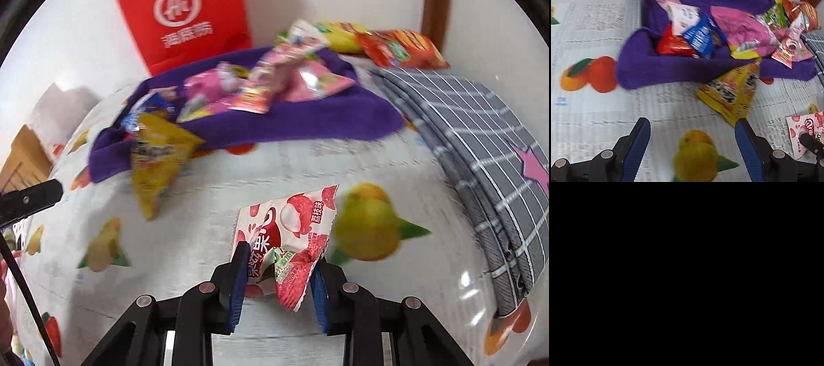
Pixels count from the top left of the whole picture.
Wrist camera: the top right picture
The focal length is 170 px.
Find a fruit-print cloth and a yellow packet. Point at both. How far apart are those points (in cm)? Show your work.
Fruit-print cloth: at (558, 52), depth ≈ 18.3 cm
Yellow packet: at (734, 93), depth ≈ 19.2 cm
Gap across the image ≈ 24.5 cm
Depth gap = 19.2 - 18.3 = 0.9 cm
Total distance = √(gap across the image² + depth gap²) = √(24.5² + 0.9²) = 24.5 cm
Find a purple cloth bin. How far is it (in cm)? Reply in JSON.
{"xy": [668, 68], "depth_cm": 19.1}
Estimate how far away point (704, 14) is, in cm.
22.9
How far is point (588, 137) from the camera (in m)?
0.15
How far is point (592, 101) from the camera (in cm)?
16.8
